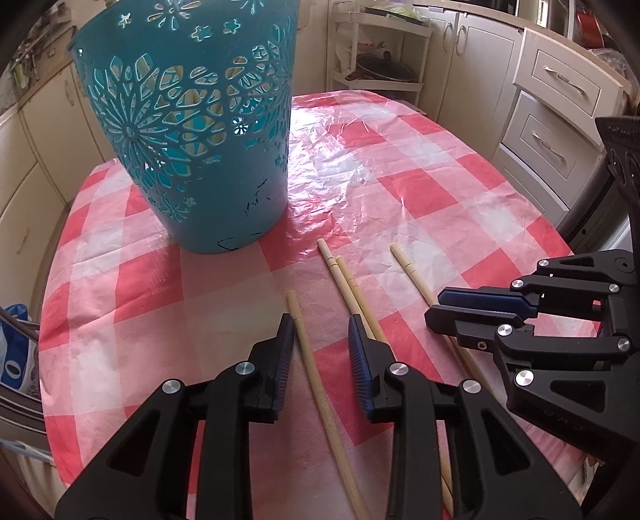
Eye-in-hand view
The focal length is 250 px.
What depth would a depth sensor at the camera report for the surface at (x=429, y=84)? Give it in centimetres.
79
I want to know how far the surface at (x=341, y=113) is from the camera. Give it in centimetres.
28
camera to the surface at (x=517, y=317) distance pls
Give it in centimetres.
8
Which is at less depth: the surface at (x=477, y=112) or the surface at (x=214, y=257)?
surface at (x=214, y=257)
